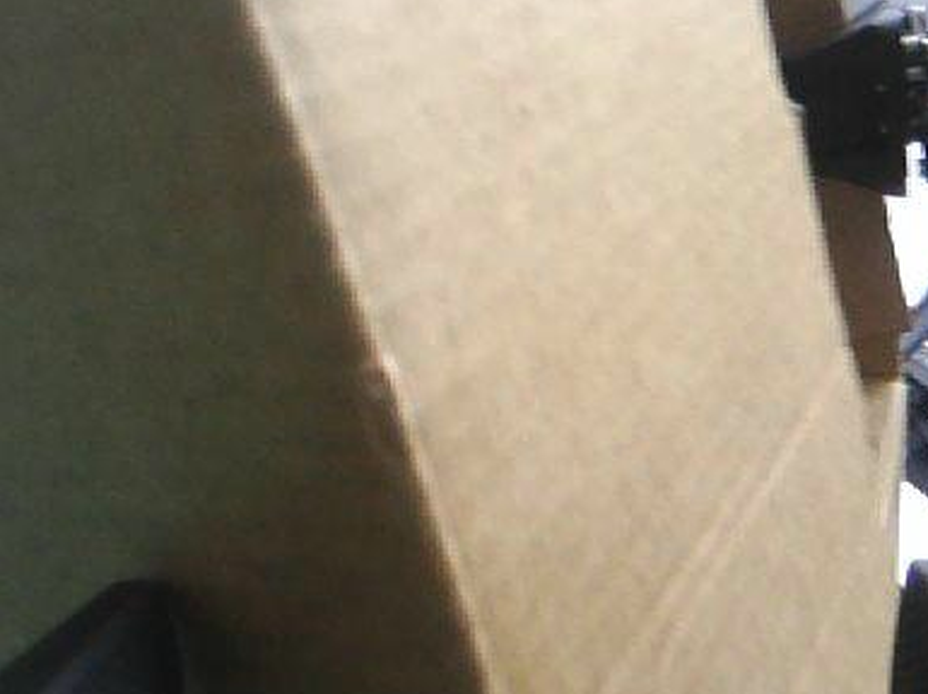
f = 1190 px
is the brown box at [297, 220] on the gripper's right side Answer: no
